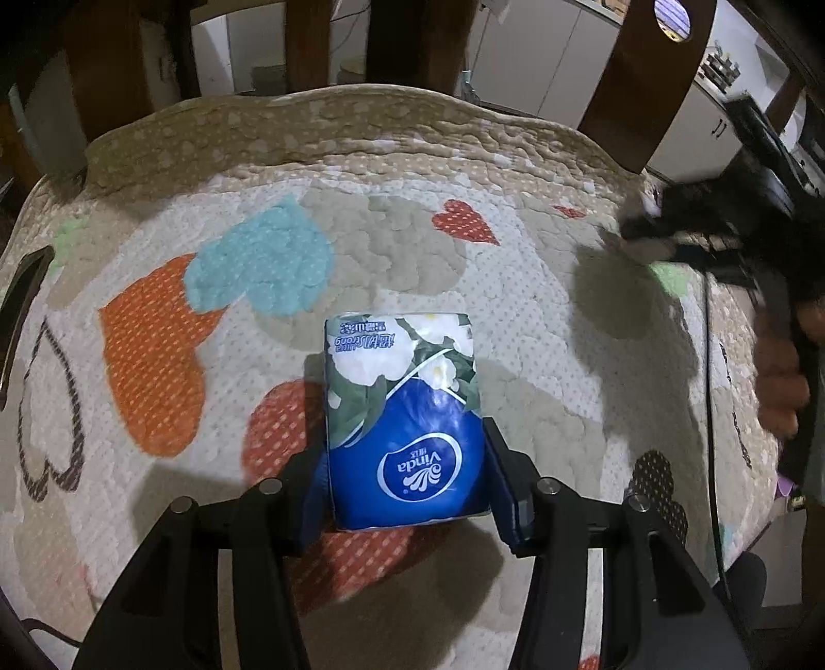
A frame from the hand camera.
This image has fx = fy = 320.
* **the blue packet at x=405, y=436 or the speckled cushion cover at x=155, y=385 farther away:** the speckled cushion cover
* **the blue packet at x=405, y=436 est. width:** 4.9 cm
